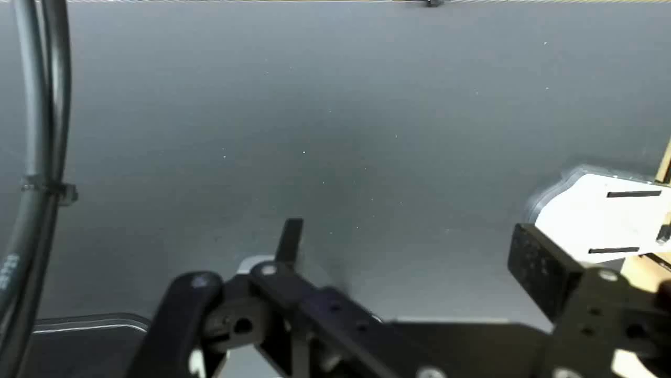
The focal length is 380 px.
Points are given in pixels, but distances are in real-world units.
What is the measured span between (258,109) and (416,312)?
0.488 meters

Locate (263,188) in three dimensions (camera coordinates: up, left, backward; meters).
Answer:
(0.004, 0.120, -0.619)

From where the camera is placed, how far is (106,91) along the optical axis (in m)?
0.539

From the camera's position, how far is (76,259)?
645 millimetres

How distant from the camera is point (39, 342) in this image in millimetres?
683

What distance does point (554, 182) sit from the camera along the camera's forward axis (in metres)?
0.664

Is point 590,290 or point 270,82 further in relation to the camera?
point 270,82

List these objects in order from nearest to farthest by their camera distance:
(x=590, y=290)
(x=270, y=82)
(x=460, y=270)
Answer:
(x=590, y=290)
(x=270, y=82)
(x=460, y=270)

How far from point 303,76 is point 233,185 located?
203mm

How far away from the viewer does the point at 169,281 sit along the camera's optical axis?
26.62 inches

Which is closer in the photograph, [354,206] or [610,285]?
[610,285]

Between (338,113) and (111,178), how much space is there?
14.25 inches

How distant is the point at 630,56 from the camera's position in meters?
0.585

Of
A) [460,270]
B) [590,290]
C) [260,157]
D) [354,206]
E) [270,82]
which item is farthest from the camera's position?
[460,270]

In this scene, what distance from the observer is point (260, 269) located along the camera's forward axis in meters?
0.113

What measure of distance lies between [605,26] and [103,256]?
2.835 ft

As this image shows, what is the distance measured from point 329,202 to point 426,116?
0.676ft

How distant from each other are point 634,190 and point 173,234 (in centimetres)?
78.5

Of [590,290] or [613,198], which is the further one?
[613,198]

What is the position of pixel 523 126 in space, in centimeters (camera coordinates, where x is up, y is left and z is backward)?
(10.3, -29.7, -61.5)

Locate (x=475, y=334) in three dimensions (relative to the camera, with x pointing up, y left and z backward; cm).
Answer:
(-3.4, -3.3, -9.2)

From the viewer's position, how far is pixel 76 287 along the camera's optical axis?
0.668 metres

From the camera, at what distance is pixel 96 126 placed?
21.96 inches
